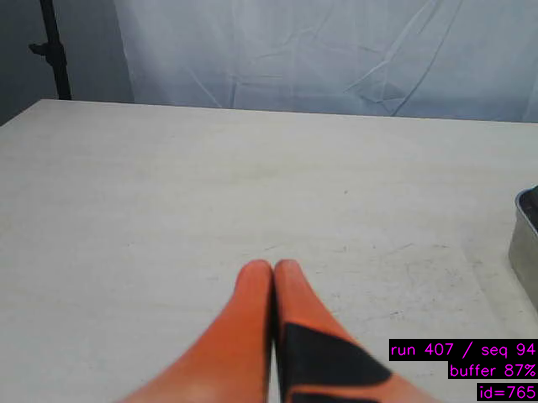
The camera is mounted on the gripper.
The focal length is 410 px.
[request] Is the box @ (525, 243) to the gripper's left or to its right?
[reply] Right.
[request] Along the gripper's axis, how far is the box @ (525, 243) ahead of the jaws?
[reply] 211 mm.
